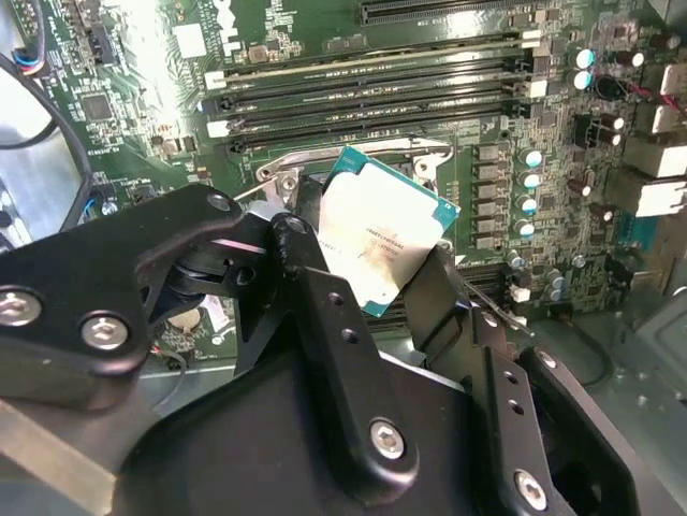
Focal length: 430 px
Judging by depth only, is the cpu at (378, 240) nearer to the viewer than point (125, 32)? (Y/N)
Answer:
Y
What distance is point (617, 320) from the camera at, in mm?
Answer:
~268 mm
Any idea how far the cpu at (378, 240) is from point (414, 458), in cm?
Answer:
~8.9 cm
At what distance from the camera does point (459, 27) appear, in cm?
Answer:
~19.6 cm
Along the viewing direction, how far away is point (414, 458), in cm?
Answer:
~6.2 cm
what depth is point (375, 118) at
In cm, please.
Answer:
~21.2 cm
